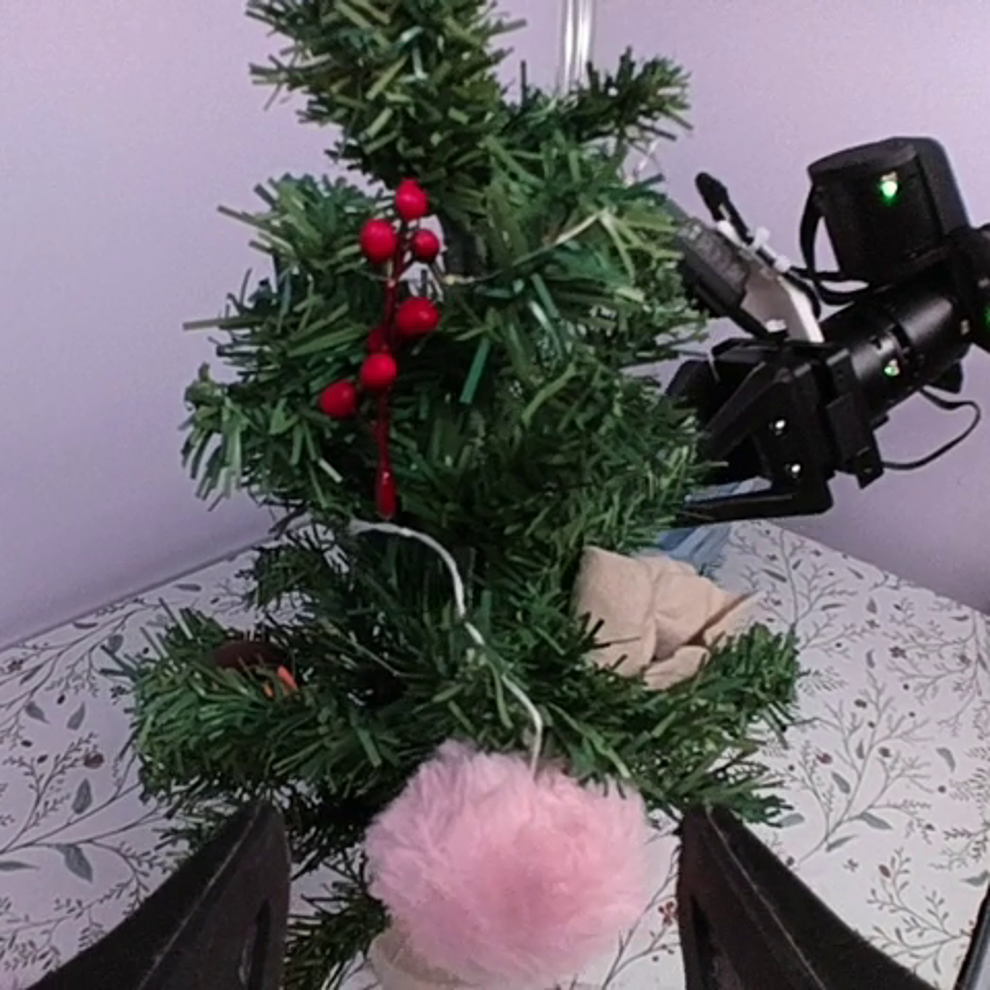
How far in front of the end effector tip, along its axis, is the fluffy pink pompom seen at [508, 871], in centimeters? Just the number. 1.6
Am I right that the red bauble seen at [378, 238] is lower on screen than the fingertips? no
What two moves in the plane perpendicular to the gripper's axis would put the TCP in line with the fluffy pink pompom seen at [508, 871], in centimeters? right by 0.5, down by 3.3
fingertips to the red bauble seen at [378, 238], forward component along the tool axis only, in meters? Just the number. 0.082
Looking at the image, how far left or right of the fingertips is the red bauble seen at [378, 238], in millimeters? left by 21
